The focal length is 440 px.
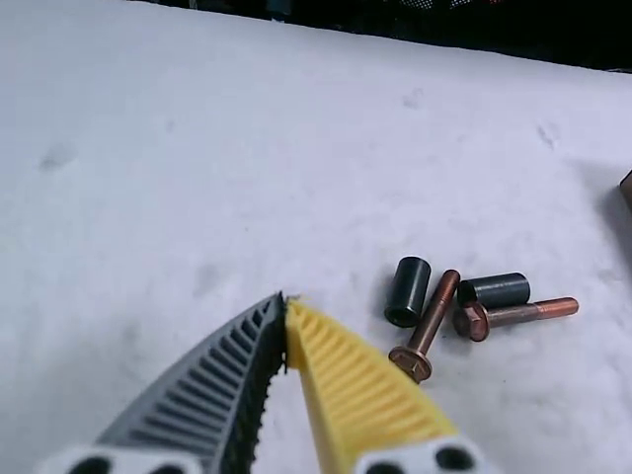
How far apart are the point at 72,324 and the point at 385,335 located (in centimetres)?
14.6

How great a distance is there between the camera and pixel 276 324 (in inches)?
4.80

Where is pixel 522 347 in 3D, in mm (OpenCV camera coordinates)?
(104, 55, 227)

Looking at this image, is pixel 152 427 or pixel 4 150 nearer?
pixel 152 427

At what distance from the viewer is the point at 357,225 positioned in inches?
10.40

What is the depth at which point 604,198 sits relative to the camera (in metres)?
0.312

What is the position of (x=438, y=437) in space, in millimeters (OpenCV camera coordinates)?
(22, 37, 82)

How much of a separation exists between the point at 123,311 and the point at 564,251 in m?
0.252

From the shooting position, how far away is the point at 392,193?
286 mm

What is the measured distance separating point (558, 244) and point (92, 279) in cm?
26.6

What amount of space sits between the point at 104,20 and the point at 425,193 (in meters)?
0.304

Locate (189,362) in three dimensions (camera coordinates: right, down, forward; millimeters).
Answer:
(-29, 28, 100)

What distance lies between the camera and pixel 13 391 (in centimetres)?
18.0

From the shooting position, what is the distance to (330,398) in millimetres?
96

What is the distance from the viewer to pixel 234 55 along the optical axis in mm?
363

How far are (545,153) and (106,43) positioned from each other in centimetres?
34.9

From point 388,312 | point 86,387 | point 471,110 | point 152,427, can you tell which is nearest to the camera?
point 152,427

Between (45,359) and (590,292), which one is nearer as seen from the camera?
(45,359)

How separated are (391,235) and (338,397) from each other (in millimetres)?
176

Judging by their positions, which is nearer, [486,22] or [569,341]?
[569,341]

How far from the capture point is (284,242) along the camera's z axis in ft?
0.816

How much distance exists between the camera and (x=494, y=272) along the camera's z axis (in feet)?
0.840

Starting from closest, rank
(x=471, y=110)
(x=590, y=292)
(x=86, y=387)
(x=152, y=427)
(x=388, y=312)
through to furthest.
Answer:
(x=152, y=427), (x=86, y=387), (x=388, y=312), (x=590, y=292), (x=471, y=110)
